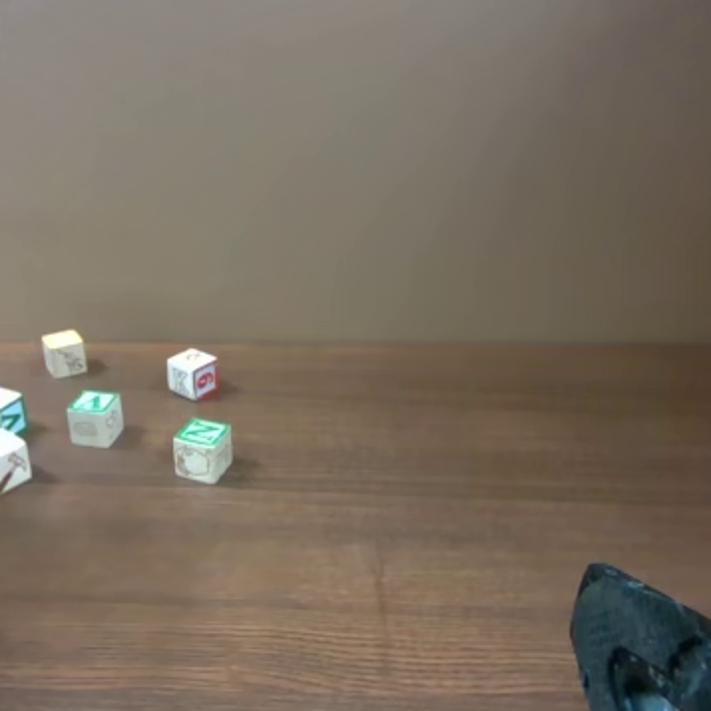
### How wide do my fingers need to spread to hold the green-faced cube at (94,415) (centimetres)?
3.8cm.

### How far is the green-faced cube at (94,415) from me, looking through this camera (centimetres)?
45.8cm.

